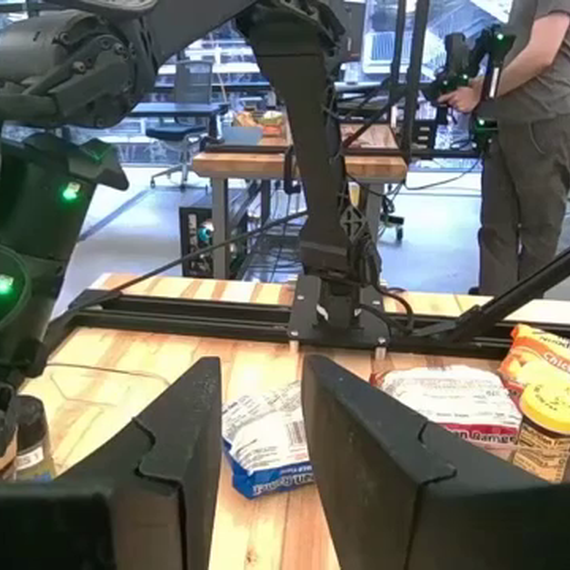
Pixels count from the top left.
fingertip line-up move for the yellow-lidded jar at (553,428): right 22.8cm, down 16.3cm
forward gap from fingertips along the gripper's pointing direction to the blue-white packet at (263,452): 26.4cm
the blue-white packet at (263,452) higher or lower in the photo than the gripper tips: lower
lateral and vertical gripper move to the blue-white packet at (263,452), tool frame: right 2.4cm, down 22.2cm
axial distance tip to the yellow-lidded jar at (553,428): 21.4cm
